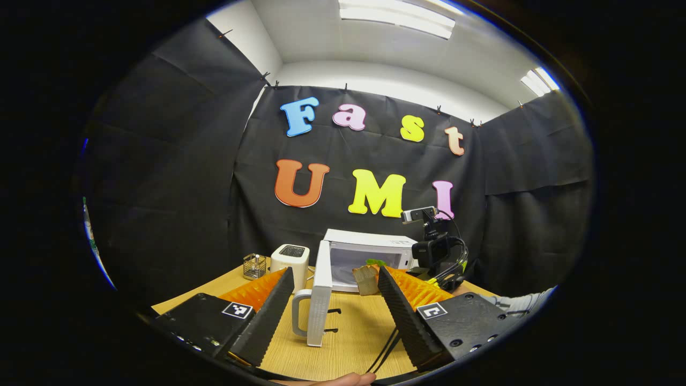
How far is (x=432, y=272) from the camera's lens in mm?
297

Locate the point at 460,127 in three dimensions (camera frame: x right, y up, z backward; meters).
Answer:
(0.986, 0.635, -1.059)

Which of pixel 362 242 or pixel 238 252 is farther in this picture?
pixel 238 252

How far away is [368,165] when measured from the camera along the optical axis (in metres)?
1.005

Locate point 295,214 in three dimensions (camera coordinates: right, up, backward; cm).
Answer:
(-25.3, -11.9, -91.2)

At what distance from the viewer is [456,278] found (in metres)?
0.224

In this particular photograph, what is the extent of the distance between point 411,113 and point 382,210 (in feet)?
2.747

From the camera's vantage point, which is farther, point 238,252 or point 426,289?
point 238,252

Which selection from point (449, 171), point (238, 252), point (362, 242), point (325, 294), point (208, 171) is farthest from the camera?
point (449, 171)

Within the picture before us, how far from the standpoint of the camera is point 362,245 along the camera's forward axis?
52.3cm

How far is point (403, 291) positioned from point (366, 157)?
38.63 inches

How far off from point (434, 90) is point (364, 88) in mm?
791

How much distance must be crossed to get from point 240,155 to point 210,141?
0.826ft

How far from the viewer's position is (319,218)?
0.926m

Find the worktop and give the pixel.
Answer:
(353, 338)

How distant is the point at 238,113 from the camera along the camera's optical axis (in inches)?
30.78

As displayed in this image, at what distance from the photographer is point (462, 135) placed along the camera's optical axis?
104.8 centimetres

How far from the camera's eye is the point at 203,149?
24.12 inches
